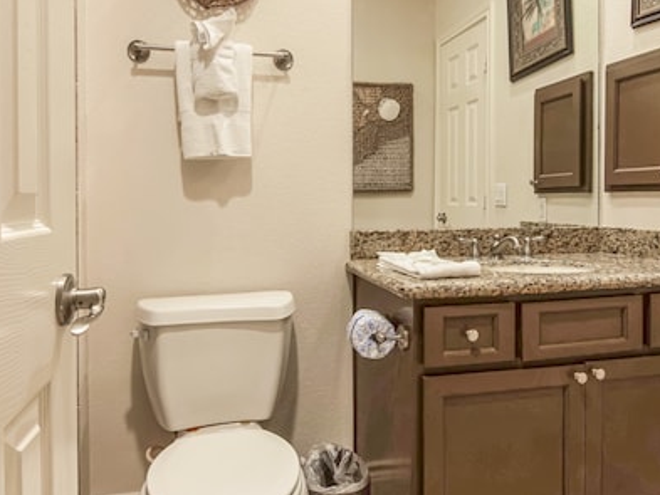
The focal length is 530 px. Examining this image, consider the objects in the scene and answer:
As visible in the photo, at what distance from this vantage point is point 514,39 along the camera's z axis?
2.07 meters

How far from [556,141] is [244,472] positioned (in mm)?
1664

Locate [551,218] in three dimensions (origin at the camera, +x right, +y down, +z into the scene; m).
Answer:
(0.89, -0.12, 2.08)

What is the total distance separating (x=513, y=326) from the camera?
4.55 feet

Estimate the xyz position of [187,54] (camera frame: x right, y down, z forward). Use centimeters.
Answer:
(-45, -61, 166)

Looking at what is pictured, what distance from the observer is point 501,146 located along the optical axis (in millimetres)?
2068

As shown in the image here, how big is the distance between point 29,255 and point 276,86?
1293 millimetres

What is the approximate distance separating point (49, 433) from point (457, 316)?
0.93 meters

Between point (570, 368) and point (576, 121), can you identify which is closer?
point (570, 368)

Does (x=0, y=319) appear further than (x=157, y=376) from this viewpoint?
No

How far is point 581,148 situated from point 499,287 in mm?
1044

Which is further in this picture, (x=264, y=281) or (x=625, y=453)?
(x=264, y=281)

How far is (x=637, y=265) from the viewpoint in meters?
1.65

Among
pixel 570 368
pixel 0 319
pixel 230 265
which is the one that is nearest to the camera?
pixel 0 319

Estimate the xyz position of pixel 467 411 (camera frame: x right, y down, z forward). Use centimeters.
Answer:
(36, 42, 137)

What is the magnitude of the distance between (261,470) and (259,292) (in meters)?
0.61

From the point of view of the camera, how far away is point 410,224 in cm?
193

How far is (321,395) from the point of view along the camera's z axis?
6.23 ft

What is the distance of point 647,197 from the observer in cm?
184

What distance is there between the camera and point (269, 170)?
181cm

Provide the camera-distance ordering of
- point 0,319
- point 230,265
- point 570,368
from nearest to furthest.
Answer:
point 0,319
point 570,368
point 230,265

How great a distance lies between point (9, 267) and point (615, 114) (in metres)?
2.06

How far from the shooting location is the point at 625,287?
4.75 ft
